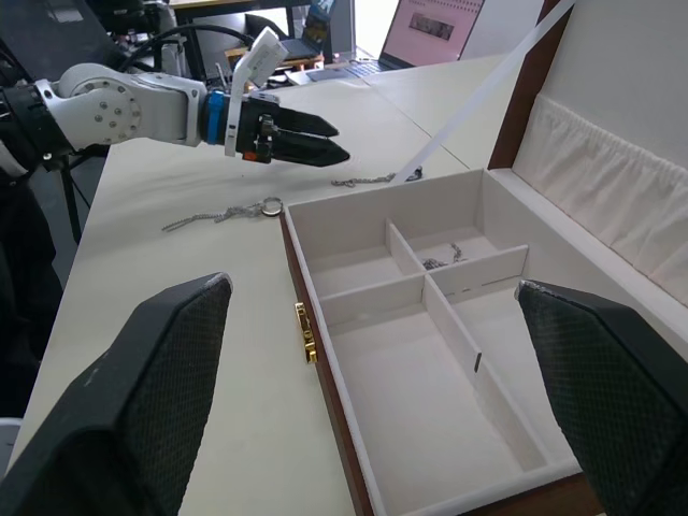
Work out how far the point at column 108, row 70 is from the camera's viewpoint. roughly 35.3 centimeters
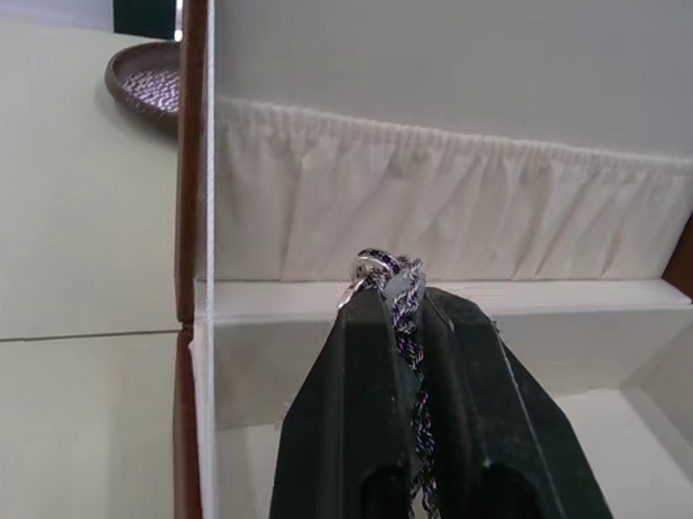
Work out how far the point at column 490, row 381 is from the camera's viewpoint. roughly 6.7 centimeters
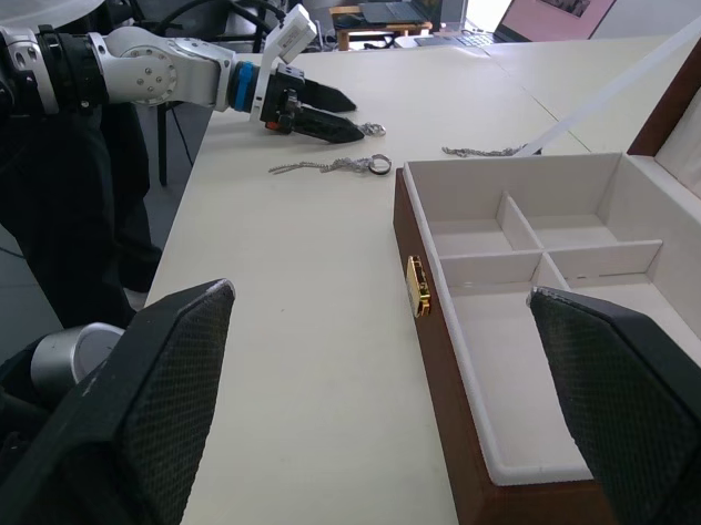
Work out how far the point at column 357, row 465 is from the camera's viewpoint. roughly 20.6 centimeters
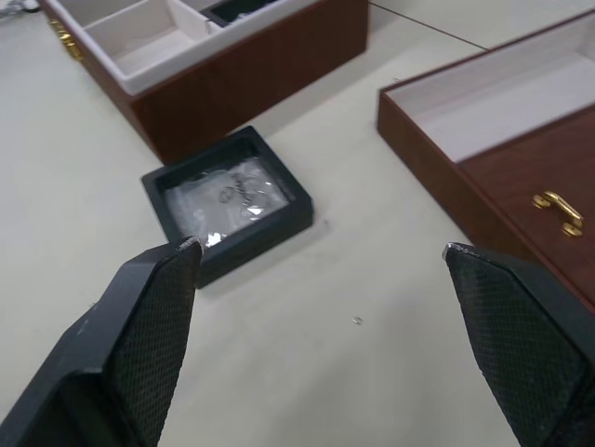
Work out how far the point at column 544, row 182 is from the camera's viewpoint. roughly 15.4 centimeters
